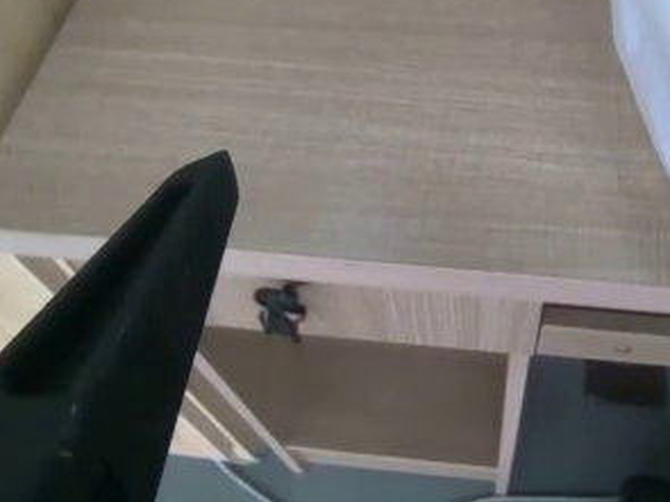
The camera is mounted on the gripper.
Operator: How far from the camera would you say the spot at pixel <541, 494> is? No need to be exact. Tell me briefly.
Robot: Roughly 101 cm from the viewpoint.
Operator: distance from camera to the spot at pixel <505, 332>? No need to be exact. Tell me briefly.
Robot: 48 cm, roughly.
Operator: The spot at pixel <55, 487> or the spot at pixel <23, 144>, farther from camera? Tell me briefly.
Robot: The spot at pixel <23, 144>, it's more distant.
Operator: Could you estimate how far the spot at pixel <564, 389> is from the camera? No need to be exact. Tell me briefly.
Robot: 107 cm, roughly.
Operator: What's the distance between the spot at pixel <564, 389> and the spot at pixel <23, 144>? No need to be exact. Tell me briefly.
Robot: It's about 83 cm.
Operator: What distance separates the spot at pixel <421, 246> from the camera? No need to be exact. Tell me briefly.
Robot: Somewhere near 39 cm.
Operator: The spot at pixel <541, 494> is how far from the spot at pixel <421, 246>? No need to be exact. Tell me briefly.
Robot: Close to 74 cm.
